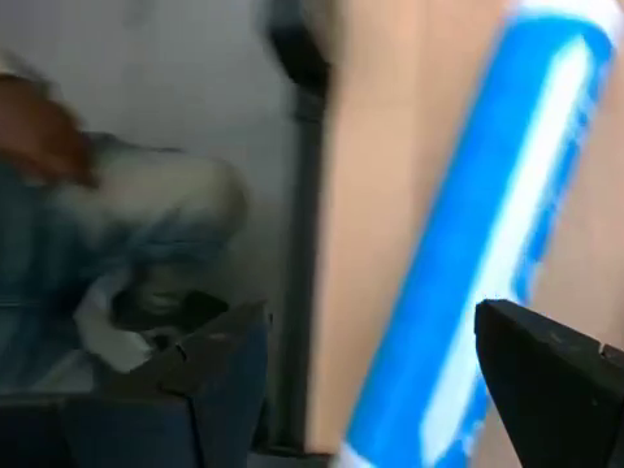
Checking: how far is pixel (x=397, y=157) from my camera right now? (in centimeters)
Estimated at 20.3 centimeters.
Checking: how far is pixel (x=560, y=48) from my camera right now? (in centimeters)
Estimated at 14.8 centimeters.
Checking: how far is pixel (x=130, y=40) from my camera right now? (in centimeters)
Estimated at 111.7 centimeters.
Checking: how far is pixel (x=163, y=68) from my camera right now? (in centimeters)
Estimated at 107.4 centimeters.
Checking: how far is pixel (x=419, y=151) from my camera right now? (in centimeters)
Estimated at 19.9 centimeters.
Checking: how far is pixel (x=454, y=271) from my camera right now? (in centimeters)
Estimated at 14.8 centimeters.
